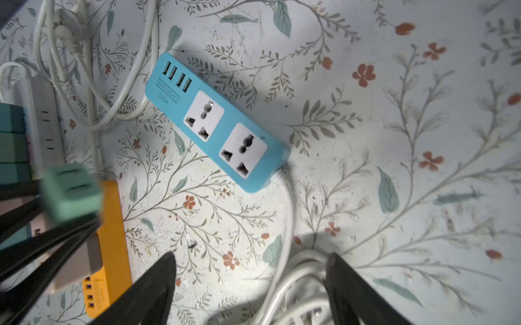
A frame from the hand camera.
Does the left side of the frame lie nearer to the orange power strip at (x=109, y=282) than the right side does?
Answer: yes
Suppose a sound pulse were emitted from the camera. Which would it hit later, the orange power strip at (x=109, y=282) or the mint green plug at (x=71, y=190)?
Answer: the orange power strip
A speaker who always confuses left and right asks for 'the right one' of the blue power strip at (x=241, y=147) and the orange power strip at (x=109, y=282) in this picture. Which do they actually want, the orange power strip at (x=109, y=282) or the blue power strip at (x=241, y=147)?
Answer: the orange power strip
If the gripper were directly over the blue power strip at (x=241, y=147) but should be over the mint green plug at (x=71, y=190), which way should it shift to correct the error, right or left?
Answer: left
